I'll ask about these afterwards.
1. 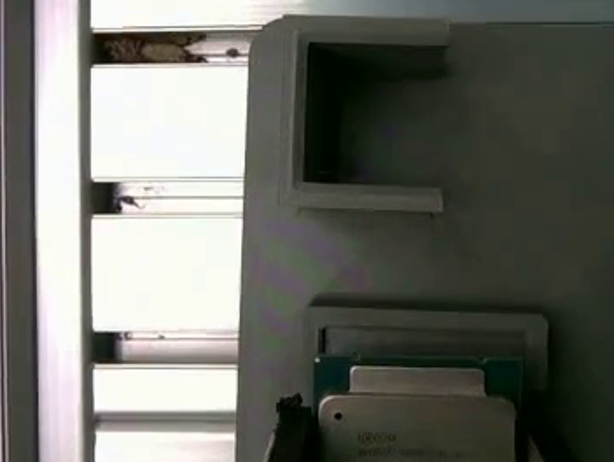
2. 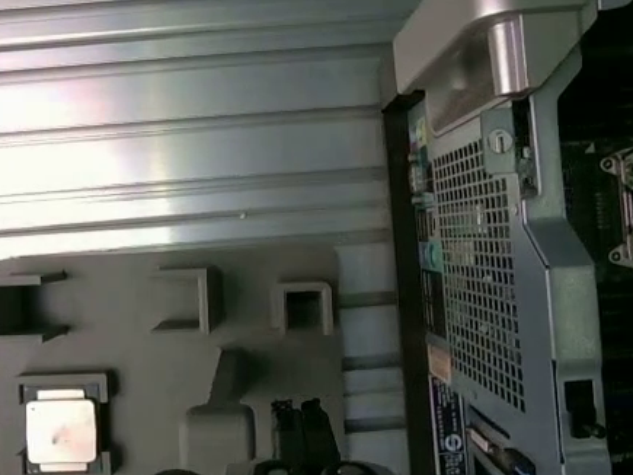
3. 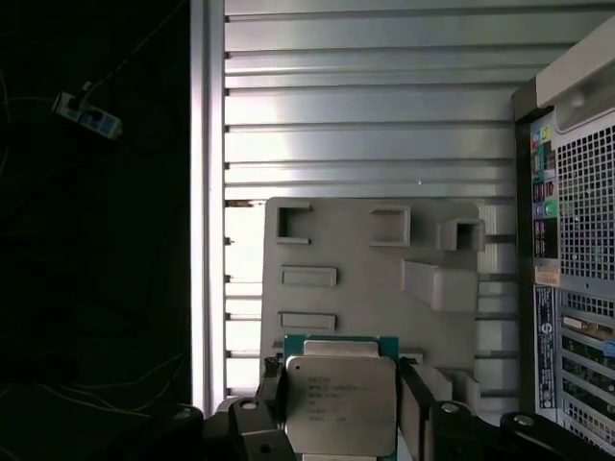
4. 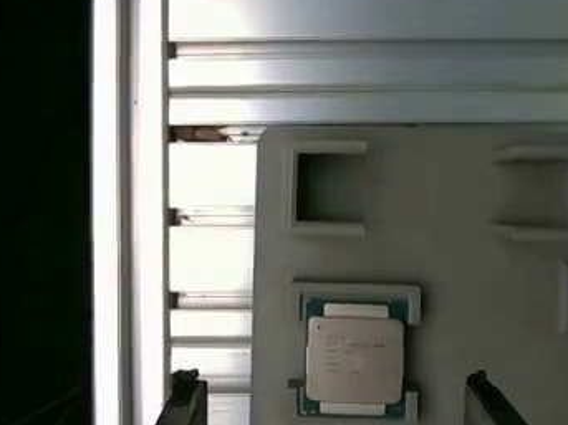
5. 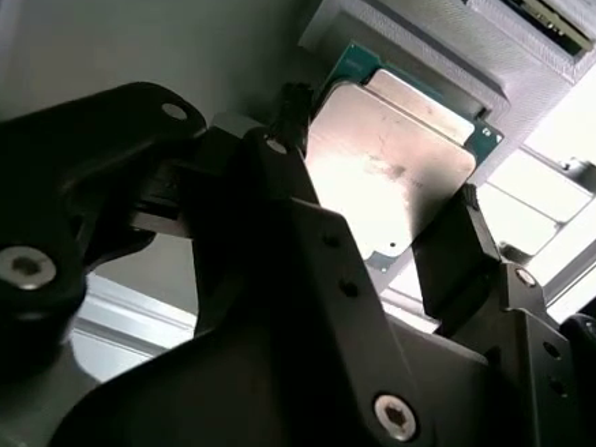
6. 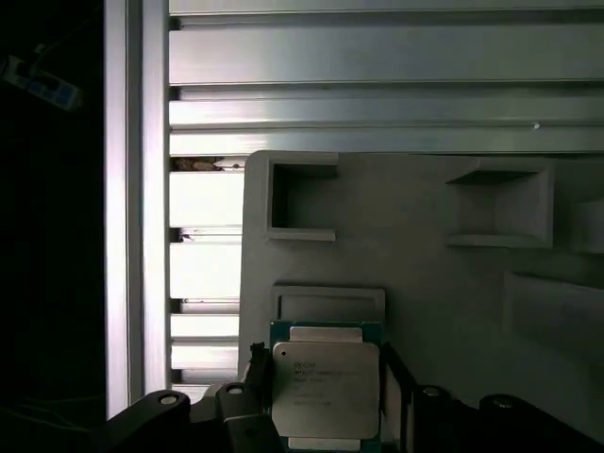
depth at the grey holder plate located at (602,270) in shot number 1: 168 millimetres.
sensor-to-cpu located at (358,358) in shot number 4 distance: 293 millimetres.
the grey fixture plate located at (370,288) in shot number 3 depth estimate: 387 millimetres.
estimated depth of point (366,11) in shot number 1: 179 millimetres.
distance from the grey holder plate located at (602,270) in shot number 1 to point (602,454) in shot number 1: 47 millimetres.
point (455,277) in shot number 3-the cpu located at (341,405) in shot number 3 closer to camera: The cpu located at (341,405) in shot number 3.
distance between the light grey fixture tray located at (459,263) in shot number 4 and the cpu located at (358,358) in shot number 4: 64 millimetres.
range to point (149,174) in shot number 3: 1226 millimetres.
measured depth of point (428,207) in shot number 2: 331 millimetres.
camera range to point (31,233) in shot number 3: 1234 millimetres.
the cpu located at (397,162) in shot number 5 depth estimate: 141 millimetres.
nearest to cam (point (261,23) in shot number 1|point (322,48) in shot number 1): Point (322,48) in shot number 1.
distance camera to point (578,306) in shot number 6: 146 millimetres.
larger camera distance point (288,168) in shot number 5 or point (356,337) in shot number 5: Point (288,168) in shot number 5.
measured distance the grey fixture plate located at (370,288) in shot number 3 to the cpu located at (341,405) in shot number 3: 251 millimetres.
